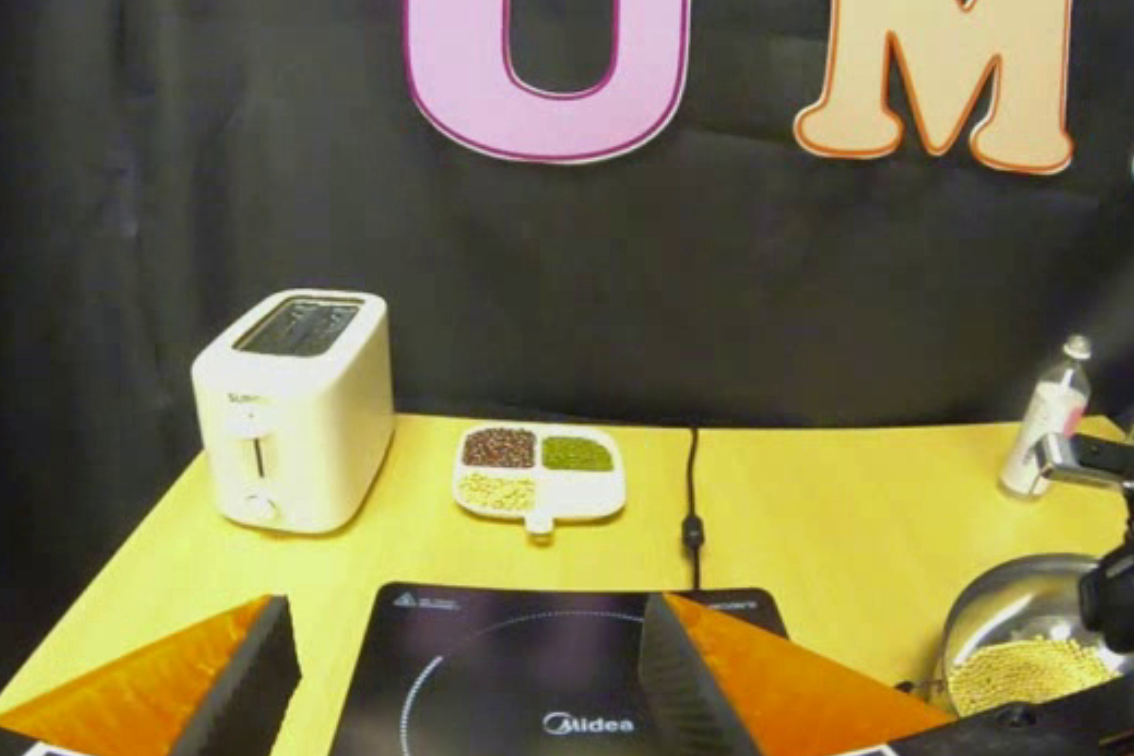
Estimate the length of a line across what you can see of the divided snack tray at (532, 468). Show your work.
Physical span ~ 15.3 cm
Edge pixels: (453, 475), (623, 482)
Span in pixels = sqrt((623 - 453)**2 + (482 - 475)**2) = 170 px
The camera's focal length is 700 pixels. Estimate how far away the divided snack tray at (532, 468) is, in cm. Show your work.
Distance = focal length * physical span / span in pixels = 700 * 15.3 / 170 = 63.0 cm
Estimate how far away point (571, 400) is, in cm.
74.1
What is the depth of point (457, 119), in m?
0.655
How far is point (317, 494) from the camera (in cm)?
50.6
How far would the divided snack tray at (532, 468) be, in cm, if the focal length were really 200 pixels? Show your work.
Distance = focal length * physical span / span in pixels = 200 * 15.3 / 170 = 18.0 cm
